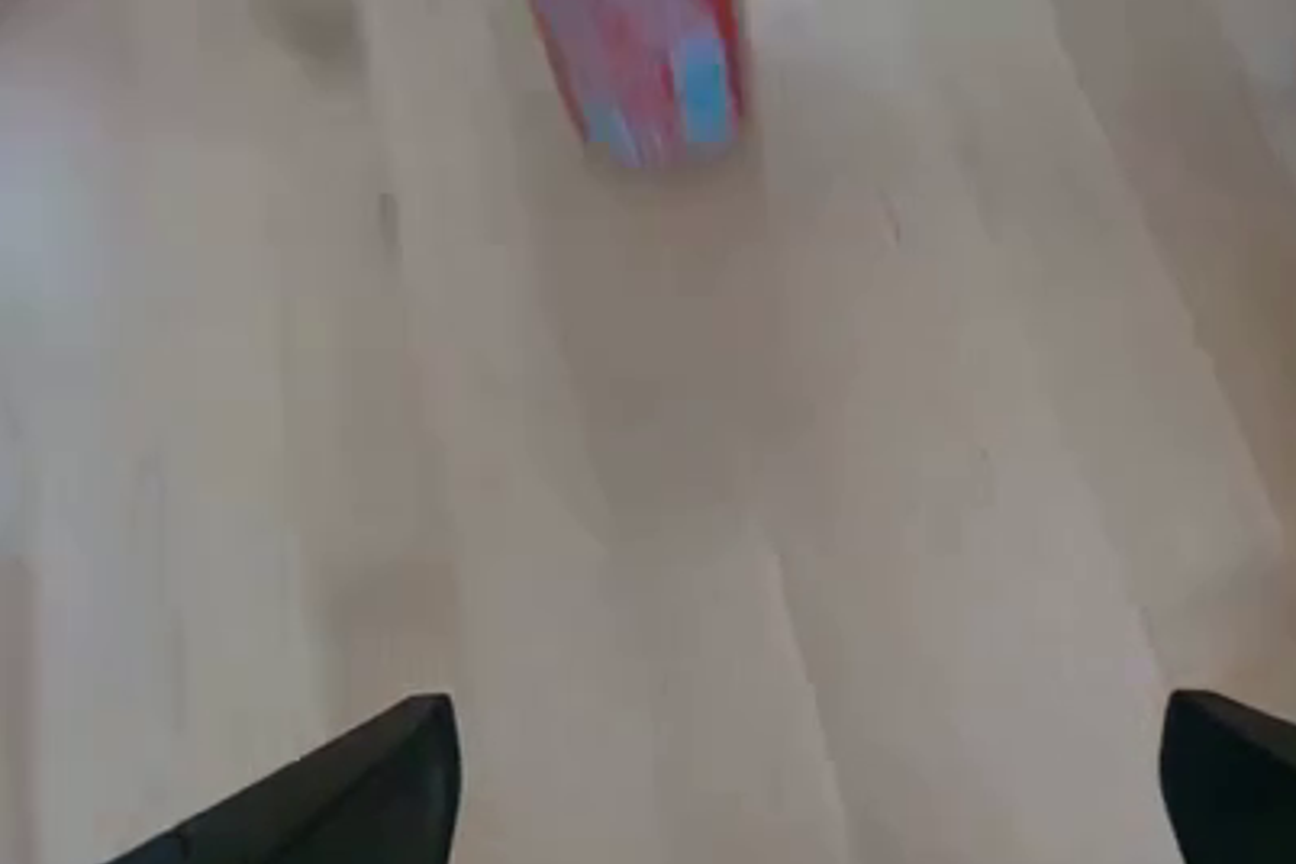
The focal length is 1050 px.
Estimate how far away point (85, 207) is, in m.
0.39
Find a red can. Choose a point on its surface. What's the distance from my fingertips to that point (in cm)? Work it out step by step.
Where the fingertips would meet: pixel (819, 744), depth: about 10.9 cm
Red can: pixel (643, 40), depth: about 30.9 cm
Ahead = object depth - fingertip depth = 30.9 - 10.9 = 20.0 cm
Right of the fingertips: about -3.2 cm
Down from the fingertips: about -17.4 cm
Total distance = sqrt(ahead^2 + right^2 + down^2) = sqrt(20.0^2 + (-3.2)^2 + (-17.4)^2) = 26.7 cm
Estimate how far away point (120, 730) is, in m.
0.32
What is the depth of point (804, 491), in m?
0.32
